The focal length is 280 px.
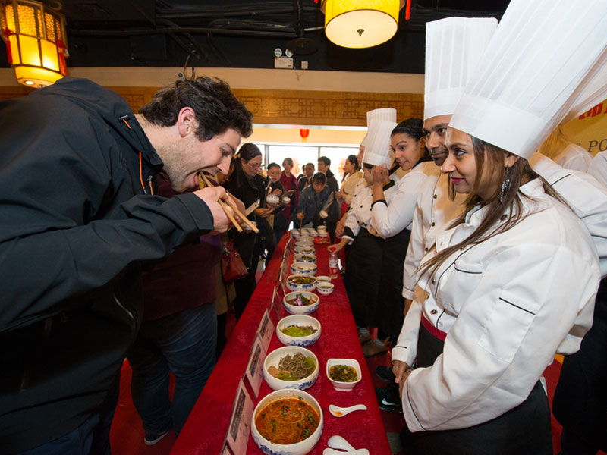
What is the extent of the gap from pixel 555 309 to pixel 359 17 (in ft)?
8.09

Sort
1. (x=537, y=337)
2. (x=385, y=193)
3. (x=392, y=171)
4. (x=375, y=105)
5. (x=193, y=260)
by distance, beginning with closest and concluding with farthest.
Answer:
(x=537, y=337)
(x=193, y=260)
(x=385, y=193)
(x=392, y=171)
(x=375, y=105)

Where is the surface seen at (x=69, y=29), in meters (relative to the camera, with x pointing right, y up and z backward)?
(-3.54, 3.00, -4.39)

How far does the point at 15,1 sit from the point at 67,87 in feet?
9.38

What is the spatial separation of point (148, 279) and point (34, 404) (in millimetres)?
668

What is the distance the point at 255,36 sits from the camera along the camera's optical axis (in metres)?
4.40

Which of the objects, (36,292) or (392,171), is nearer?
(36,292)

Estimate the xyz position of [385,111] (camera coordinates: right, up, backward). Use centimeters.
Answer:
(82, 115, -270)

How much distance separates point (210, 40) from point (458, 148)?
15.4ft

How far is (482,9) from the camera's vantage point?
3844mm

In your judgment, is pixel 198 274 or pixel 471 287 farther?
pixel 198 274

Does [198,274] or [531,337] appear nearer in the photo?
[531,337]

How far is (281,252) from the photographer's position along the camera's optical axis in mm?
3229

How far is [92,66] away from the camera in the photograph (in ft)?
15.9

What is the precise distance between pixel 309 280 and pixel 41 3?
3383 millimetres

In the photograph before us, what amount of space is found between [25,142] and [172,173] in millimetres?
500

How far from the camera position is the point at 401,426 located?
172 cm

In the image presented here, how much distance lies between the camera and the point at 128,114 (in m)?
0.83

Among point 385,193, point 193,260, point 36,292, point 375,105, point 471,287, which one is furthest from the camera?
point 375,105

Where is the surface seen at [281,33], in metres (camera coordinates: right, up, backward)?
(-0.32, 2.89, -4.17)

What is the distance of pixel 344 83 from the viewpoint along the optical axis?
470cm

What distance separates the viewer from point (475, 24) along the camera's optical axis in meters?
1.25

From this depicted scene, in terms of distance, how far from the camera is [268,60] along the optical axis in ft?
15.4
